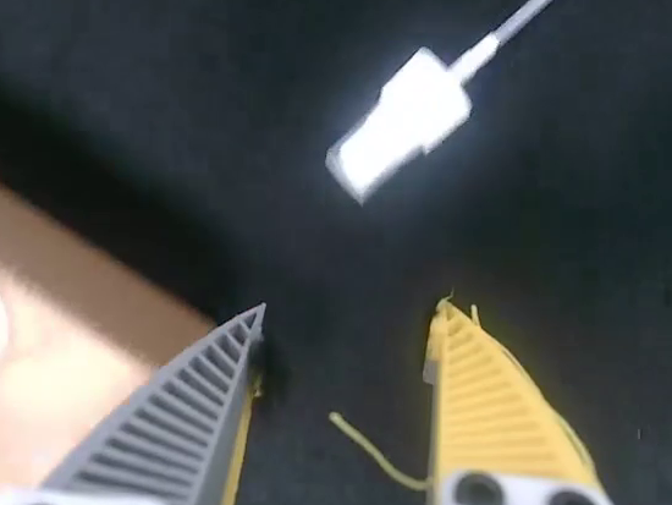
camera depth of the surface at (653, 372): 7.4 in
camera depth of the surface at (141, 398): 3.7 in
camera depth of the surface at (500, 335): 7.5 in
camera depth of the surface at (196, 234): 7.6 in
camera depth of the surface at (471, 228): 7.2 in
